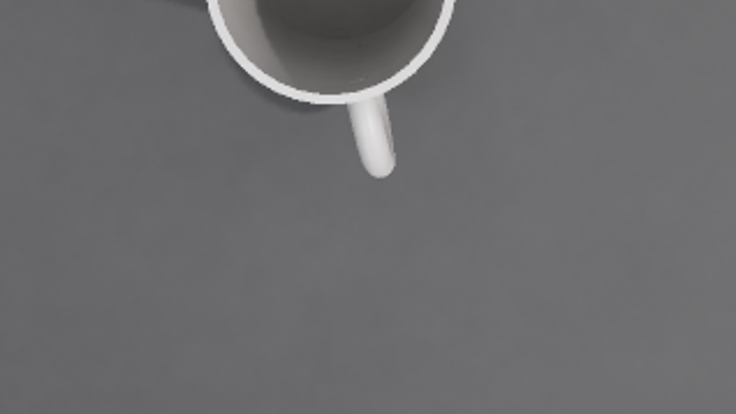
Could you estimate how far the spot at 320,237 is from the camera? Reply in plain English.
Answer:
From the lens, the spot at 320,237 is about 46.9 centimetres away.
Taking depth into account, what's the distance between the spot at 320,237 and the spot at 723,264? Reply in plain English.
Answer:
As the crow flies, the spot at 320,237 to the spot at 723,264 is 16.4 centimetres.
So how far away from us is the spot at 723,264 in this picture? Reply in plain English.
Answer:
Seen from the camera, the spot at 723,264 lies at a depth of 47.2 centimetres.
